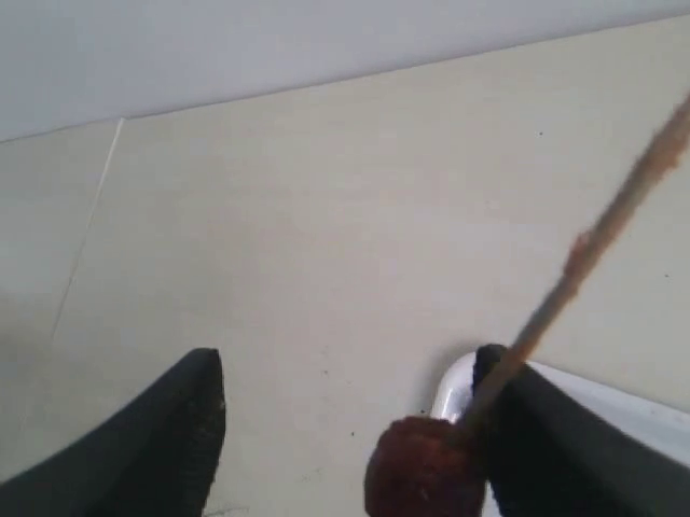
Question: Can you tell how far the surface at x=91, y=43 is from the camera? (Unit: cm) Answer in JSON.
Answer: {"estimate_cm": 50.5}

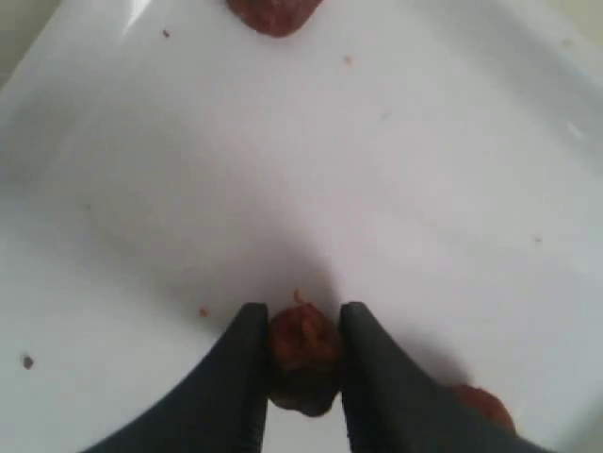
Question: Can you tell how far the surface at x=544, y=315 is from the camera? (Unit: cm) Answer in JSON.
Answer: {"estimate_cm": 12.8}

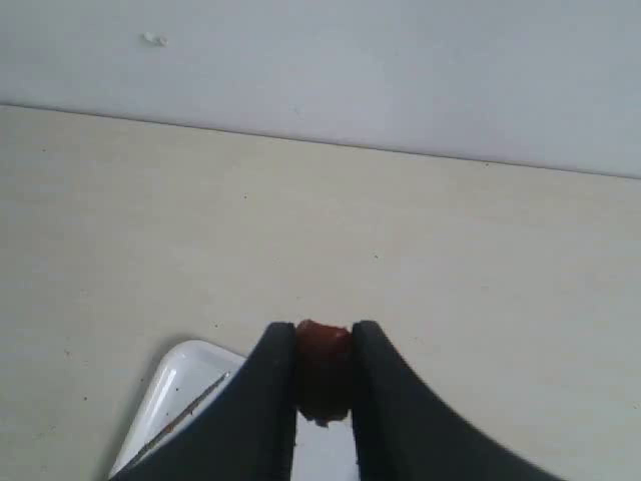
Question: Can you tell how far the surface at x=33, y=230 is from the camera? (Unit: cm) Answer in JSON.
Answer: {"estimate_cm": 48.6}

